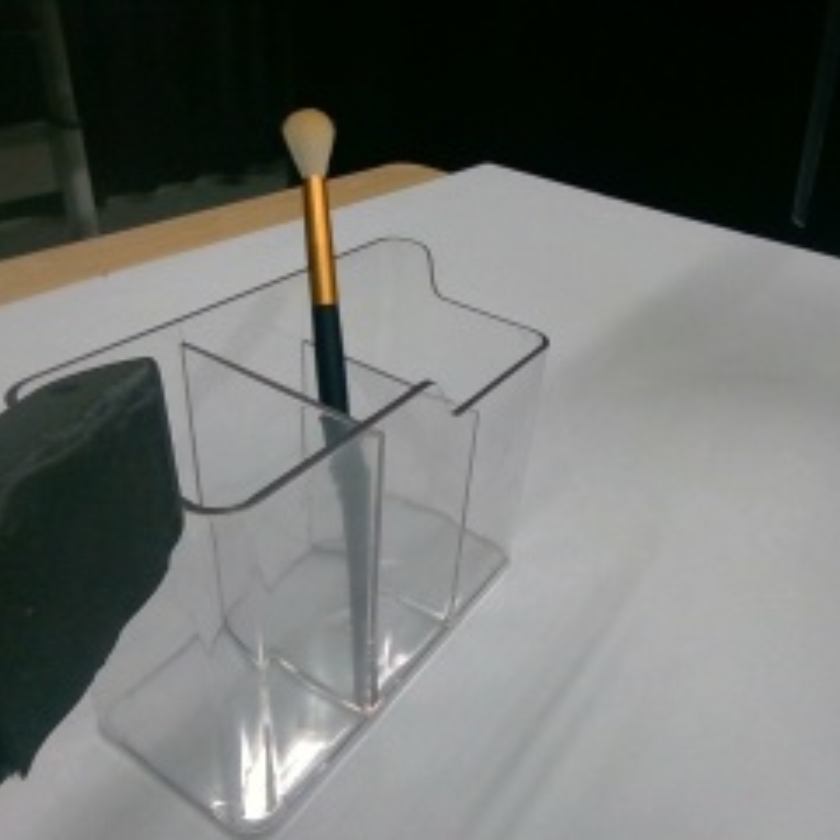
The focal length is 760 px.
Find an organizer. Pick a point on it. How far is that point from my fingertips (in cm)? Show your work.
Where the fingertips would meet: at (561, 433), depth ≈ 11.2 cm
Organizer: at (341, 551), depth ≈ 15.7 cm
Forward = object depth − fingertip depth = 15.7 − 11.2 = 4.5 cm
Right of the fingertips ≈ -4.1 cm
Down from the fingertips ≈ 2.5 cm
Straight-line distance = √(forward² + right² + down²) = √(4.5² + (-4.1)² + 2.5²) = 6.6 cm
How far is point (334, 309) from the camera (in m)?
0.203
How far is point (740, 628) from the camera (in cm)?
25.3
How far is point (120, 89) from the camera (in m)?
2.260
